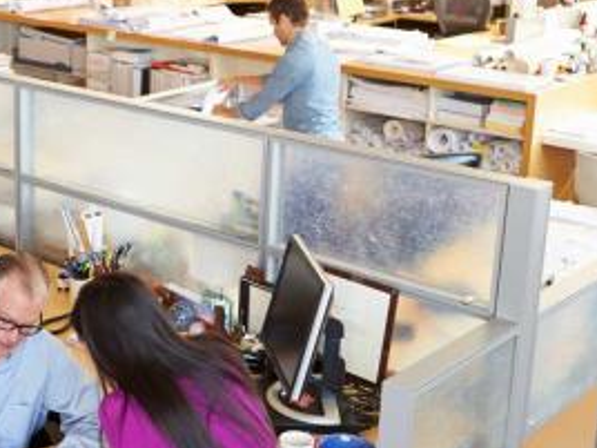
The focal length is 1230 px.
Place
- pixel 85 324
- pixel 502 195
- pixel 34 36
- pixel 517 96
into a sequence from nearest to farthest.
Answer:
pixel 85 324 → pixel 502 195 → pixel 517 96 → pixel 34 36

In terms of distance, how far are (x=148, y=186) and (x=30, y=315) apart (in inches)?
40.9

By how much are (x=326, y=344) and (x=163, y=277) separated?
72 cm

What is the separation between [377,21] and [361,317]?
7.81 m

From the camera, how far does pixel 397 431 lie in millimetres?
2655

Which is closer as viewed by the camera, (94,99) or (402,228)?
(402,228)

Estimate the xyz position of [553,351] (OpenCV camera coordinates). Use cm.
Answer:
(64, 33, 331)

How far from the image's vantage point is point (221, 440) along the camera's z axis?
2130mm

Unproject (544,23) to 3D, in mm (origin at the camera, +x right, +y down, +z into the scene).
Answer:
(1480, -1225, 7920)

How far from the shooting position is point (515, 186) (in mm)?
2951

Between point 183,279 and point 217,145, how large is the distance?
18.0 inches

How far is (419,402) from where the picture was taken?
2677 mm

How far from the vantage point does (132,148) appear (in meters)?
3.71

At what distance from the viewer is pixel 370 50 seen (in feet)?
23.7

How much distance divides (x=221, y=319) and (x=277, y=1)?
258cm

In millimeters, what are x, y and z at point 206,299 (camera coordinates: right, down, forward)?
(-266, 219, 3571)

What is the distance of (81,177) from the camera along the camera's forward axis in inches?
153

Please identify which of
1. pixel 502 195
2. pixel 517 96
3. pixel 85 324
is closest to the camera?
pixel 85 324

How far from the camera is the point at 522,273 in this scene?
2985mm

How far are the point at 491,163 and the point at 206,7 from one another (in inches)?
95.5

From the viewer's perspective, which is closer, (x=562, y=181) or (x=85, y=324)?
(x=85, y=324)

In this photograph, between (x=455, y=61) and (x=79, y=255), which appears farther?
(x=455, y=61)

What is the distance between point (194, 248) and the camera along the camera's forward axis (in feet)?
11.9
